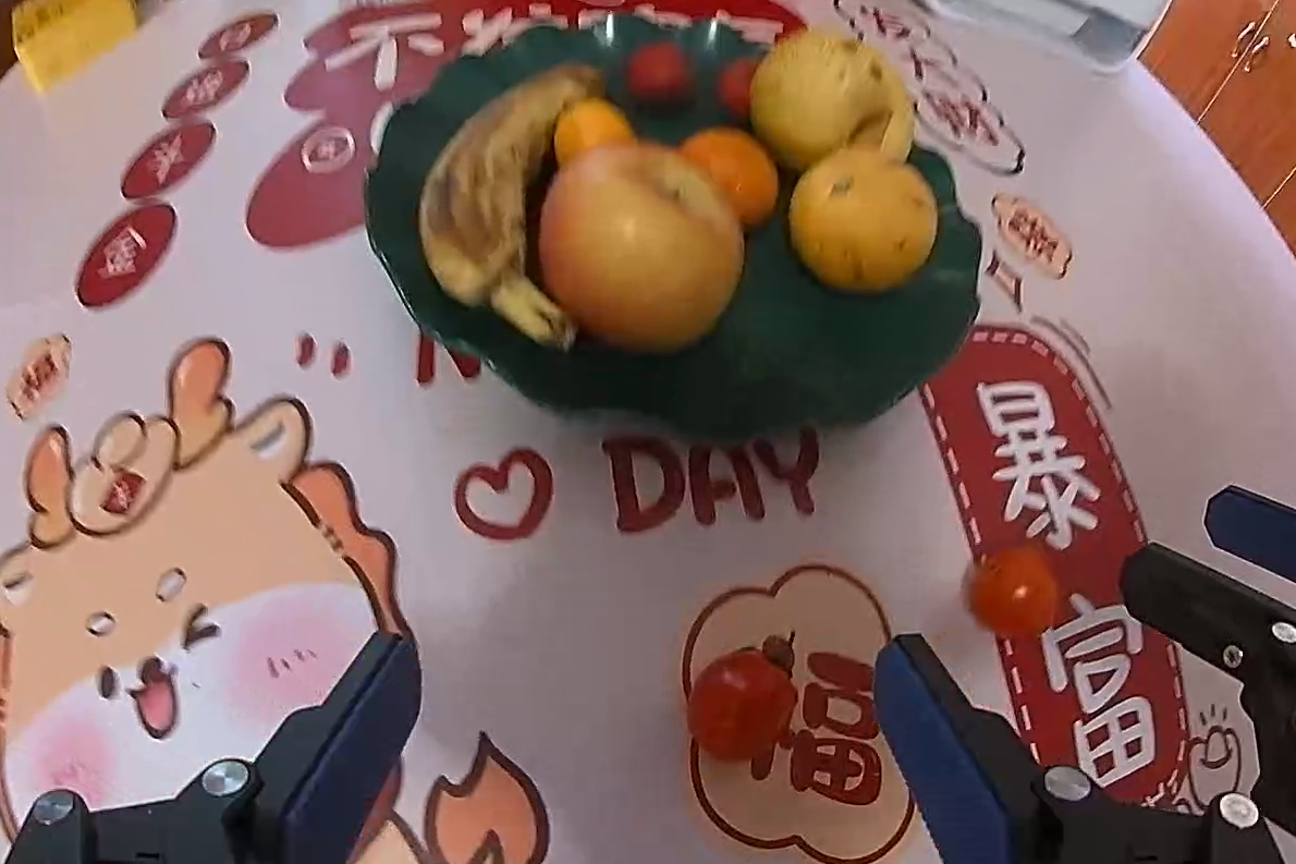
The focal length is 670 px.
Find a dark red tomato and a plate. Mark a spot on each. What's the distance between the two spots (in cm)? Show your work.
Dark red tomato: pixel (742, 698), depth ~ 15.6 cm
Plate: pixel (796, 354), depth ~ 22.0 cm
Offset across the image ~ 9.9 cm
Depth offset = 22.0 - 15.6 = 6.4 cm
Total distance = sqrt(offset across the image**2 + depth offset**2) = sqrt(9.9**2 + 6.4**2) = 11.8 cm
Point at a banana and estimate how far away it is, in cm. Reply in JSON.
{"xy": [476, 187], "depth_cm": 19.7}
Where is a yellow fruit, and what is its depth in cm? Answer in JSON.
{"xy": [863, 217], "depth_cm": 20.1}
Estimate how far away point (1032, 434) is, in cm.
22.8
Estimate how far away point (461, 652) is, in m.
0.174
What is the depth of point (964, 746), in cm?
7.7
